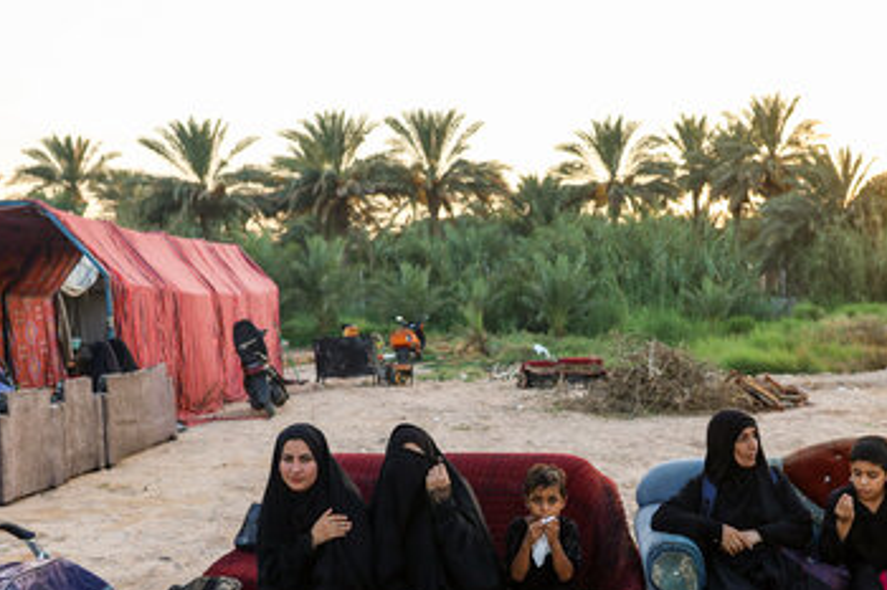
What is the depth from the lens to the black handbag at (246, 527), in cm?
477.3
